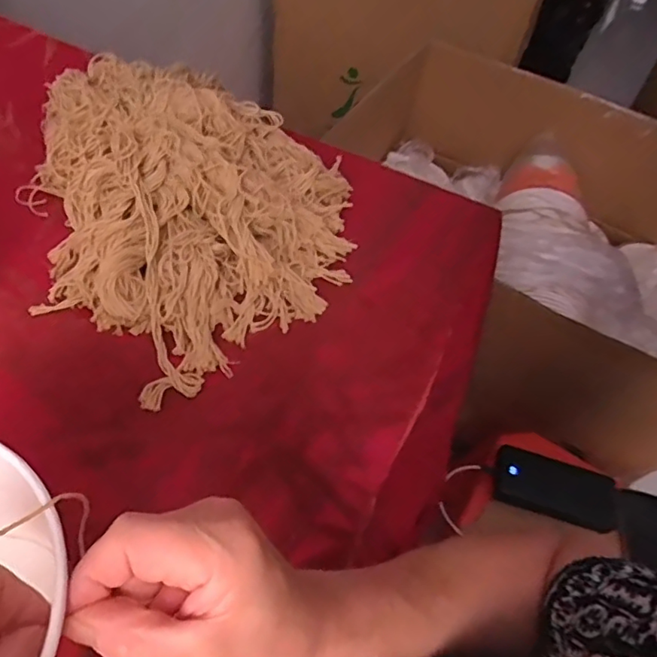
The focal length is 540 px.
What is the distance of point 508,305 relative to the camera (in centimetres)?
70.9

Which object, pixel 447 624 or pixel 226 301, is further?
pixel 226 301

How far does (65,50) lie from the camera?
2.193 ft

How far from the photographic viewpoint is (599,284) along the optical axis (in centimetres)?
77.4

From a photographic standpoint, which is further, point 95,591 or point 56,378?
point 56,378

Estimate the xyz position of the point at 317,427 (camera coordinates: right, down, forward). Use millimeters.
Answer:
(-8, 73, 400)

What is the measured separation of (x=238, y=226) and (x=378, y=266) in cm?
13.1

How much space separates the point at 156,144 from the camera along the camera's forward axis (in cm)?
45.6

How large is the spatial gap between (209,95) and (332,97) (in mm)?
1299

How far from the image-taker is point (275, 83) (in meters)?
1.815

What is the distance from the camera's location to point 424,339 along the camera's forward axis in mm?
465

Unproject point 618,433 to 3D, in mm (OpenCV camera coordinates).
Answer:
(408, 147, 789)

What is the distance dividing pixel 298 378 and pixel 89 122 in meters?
0.287

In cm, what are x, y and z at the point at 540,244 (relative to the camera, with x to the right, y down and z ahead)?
(30.2, -11.9, 78.8)

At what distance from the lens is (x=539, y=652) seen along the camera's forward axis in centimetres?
32.4

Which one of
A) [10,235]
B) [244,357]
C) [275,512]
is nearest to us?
[275,512]

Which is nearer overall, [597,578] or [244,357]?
[597,578]

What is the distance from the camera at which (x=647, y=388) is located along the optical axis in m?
0.691

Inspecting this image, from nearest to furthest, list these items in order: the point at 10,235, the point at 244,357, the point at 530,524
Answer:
the point at 244,357
the point at 10,235
the point at 530,524

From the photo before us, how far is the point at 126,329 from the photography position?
42.9 centimetres

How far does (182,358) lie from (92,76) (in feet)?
0.971

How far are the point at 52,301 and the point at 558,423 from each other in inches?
27.95

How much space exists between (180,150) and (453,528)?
0.568 meters
